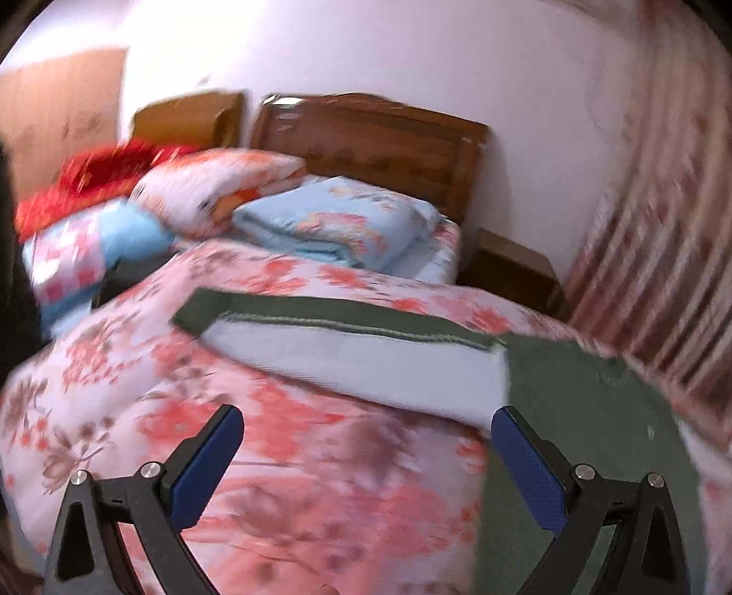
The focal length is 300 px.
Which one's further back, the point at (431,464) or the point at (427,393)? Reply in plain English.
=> Looking at the point at (431,464) and the point at (427,393), the one further back is the point at (427,393).
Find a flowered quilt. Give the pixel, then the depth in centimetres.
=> (293,465), 18.4 cm
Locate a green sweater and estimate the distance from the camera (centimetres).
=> (577,417), 24.6 cm
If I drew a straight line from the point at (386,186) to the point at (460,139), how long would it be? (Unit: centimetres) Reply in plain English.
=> The distance of the point at (386,186) from the point at (460,139) is about 50.7 cm.
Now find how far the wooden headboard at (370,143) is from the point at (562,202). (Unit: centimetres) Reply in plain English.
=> Straight-line distance, the point at (562,202) to the wooden headboard at (370,143): 117.0 cm.
